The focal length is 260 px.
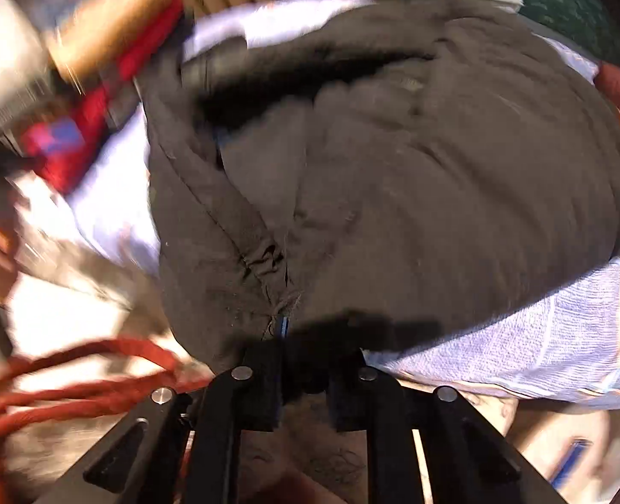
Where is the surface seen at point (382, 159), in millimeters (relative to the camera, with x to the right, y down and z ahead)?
(43, -55, 144)

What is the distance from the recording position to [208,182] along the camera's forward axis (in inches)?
5.81

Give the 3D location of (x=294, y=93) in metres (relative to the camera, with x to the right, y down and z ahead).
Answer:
(-0.012, -0.139, 0.200)

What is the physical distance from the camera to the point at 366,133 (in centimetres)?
15.9

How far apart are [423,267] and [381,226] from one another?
2.9 centimetres

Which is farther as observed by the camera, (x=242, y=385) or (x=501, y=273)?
(x=501, y=273)

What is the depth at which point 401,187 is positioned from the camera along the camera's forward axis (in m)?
0.131

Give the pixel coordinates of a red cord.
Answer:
(66,389)

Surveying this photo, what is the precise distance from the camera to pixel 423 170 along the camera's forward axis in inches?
5.15

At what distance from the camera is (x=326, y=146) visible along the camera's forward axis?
164 mm

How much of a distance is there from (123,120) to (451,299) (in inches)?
21.17

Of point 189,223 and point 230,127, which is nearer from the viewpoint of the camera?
point 189,223

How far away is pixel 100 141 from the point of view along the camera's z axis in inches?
12.95

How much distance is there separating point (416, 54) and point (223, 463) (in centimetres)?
28.3

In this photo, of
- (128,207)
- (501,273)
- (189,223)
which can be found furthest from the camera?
(128,207)

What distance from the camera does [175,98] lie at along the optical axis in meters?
0.166

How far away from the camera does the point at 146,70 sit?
360mm

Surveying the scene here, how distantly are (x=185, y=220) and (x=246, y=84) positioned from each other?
131mm
